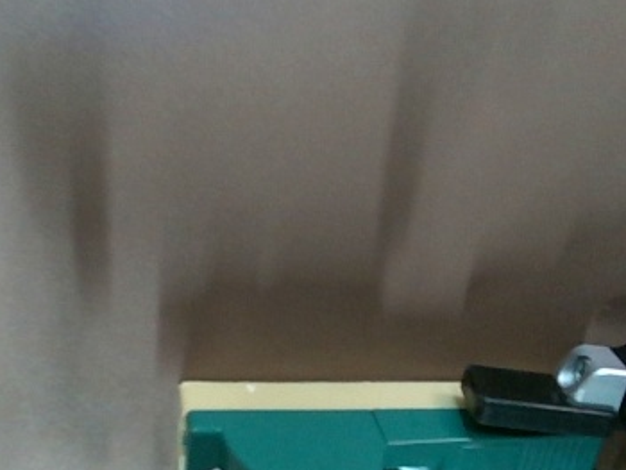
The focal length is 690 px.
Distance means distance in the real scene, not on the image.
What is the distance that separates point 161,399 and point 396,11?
11.8 cm

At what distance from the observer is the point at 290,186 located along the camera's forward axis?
0.589 ft

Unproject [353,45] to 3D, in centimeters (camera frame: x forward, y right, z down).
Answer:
(17.3, 0.9, -4.5)

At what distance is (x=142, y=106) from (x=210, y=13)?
0.026 metres

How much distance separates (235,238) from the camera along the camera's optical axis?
180 mm

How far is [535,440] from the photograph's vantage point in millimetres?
188

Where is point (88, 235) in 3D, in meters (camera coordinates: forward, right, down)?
(0.171, -0.057, 0.000)

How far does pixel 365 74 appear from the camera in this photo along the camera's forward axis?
17.5 centimetres

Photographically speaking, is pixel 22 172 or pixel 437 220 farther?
pixel 437 220

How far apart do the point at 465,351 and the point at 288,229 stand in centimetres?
6.8

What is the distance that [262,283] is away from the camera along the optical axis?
0.610 feet

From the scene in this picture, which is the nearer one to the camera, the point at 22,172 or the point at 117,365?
the point at 22,172

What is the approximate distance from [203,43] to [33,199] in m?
0.055

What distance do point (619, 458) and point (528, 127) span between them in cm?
12.5

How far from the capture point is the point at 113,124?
16.5 centimetres

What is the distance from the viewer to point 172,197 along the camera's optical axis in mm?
173

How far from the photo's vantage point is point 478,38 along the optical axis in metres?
0.179

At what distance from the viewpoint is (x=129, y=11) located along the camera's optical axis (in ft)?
0.520

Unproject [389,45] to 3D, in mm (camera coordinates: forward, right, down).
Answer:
(175, 18, -45)

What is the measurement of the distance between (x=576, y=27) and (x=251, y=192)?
0.091 meters
